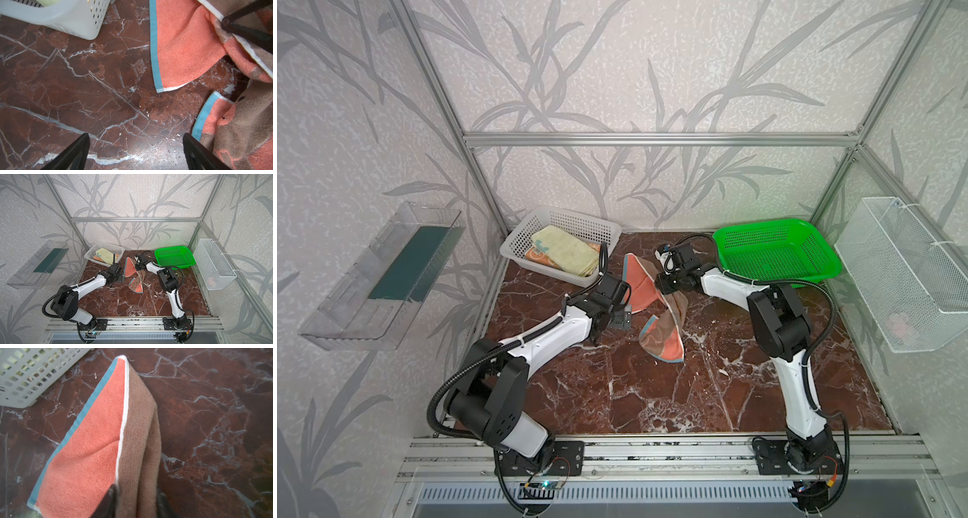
<question>What lateral offset separates the white basket at 82,24 from the gripper's fingertips?
(A) right: 7.0 cm
(B) left: 7.0 cm</question>
<answer>B</answer>
<question>In the wrist-mounted camera's picture, how far above or below the tool's aim does the pink towel at 184,51 appear?
(A) up: 6.1 cm
(B) down: 6.1 cm</question>
<answer>A</answer>
<question>The pink towel at 184,51, left of the hand or right of it?
(A) right
(B) left</question>
<answer>A</answer>
